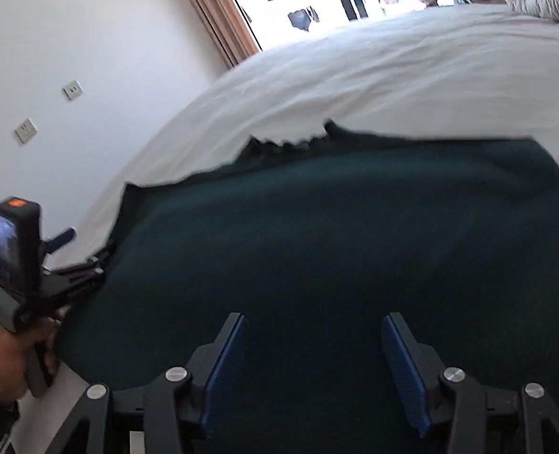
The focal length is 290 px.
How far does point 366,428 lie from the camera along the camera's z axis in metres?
0.089

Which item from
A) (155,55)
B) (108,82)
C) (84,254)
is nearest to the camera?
(84,254)

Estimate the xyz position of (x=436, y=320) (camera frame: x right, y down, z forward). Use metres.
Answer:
(0.067, 0.040, 0.108)

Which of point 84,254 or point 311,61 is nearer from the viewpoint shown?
point 84,254

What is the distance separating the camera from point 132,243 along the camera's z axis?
0.878 feet

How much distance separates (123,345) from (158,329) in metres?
0.038

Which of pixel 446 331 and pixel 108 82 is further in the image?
pixel 108 82

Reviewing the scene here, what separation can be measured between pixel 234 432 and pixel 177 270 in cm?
12.5

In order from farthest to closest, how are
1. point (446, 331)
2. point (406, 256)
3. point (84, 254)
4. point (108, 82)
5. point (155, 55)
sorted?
point (155, 55) > point (108, 82) > point (84, 254) > point (406, 256) > point (446, 331)

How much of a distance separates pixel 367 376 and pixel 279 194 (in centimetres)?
14.7

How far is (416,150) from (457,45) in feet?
1.369

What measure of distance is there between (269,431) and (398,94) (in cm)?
36.9

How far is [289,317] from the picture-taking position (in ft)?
0.466

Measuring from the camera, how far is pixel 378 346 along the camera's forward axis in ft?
0.369

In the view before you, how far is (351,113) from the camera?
325 millimetres

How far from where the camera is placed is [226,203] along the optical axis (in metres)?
0.242

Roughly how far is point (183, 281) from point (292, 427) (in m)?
0.125

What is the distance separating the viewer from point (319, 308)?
0.452ft

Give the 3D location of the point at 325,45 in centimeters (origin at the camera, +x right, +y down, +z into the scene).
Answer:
(12.0, -53.9, 73.6)

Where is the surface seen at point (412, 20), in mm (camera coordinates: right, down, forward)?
(401, -680, 699)

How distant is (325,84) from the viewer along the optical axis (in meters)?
0.443

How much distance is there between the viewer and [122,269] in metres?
0.239

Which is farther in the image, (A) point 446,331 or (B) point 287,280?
(B) point 287,280
